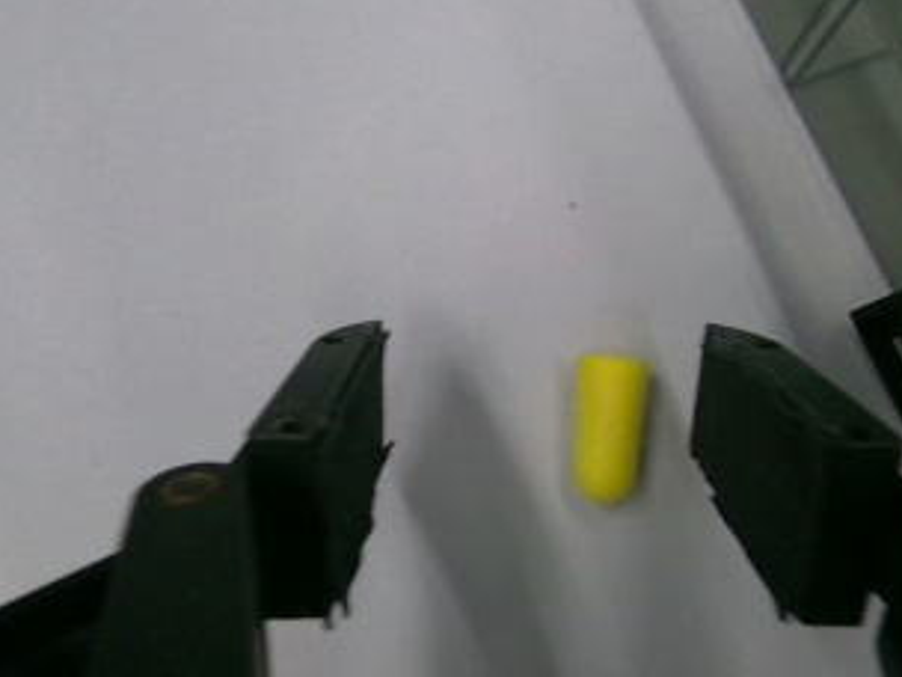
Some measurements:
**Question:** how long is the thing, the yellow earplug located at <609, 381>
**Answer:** about 1 in

